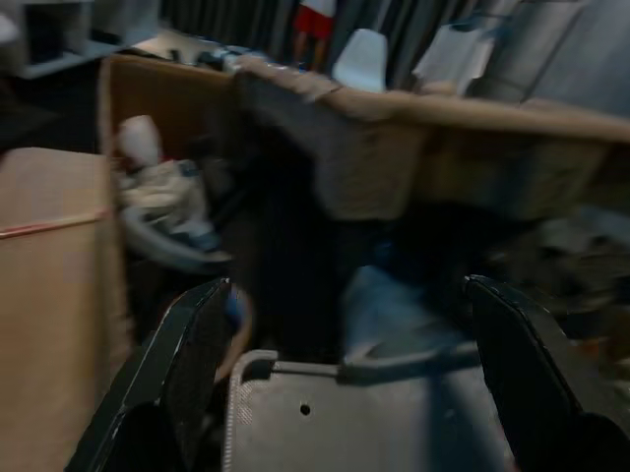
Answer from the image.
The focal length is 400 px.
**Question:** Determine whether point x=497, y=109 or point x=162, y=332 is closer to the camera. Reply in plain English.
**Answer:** The closer one is point x=162, y=332.

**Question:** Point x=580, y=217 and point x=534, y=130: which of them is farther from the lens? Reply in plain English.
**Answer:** Point x=580, y=217, it's more distant.

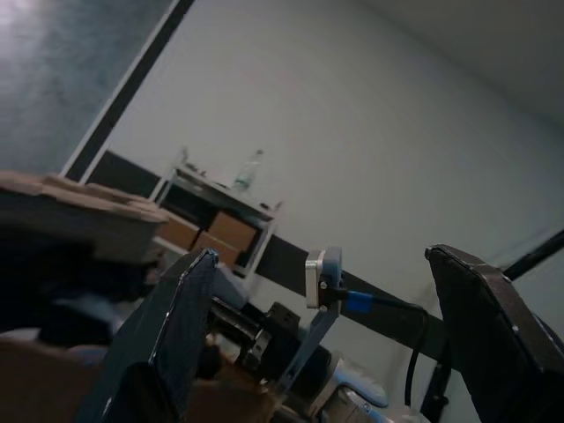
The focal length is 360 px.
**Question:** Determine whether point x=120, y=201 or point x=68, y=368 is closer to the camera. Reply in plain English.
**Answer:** The closer one is point x=68, y=368.

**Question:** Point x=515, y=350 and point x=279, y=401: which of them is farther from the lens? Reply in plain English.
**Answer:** Point x=279, y=401, it's more distant.

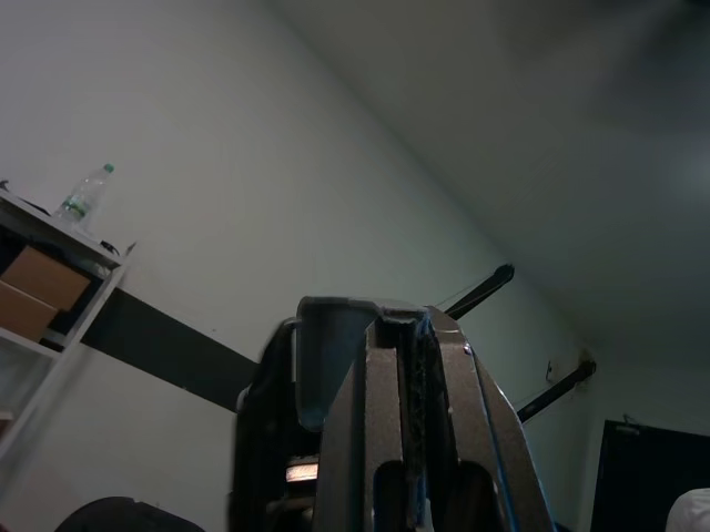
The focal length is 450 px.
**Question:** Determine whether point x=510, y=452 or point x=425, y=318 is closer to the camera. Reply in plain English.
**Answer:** The closer one is point x=510, y=452.

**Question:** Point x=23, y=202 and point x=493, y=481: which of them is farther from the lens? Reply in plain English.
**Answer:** Point x=23, y=202, it's more distant.

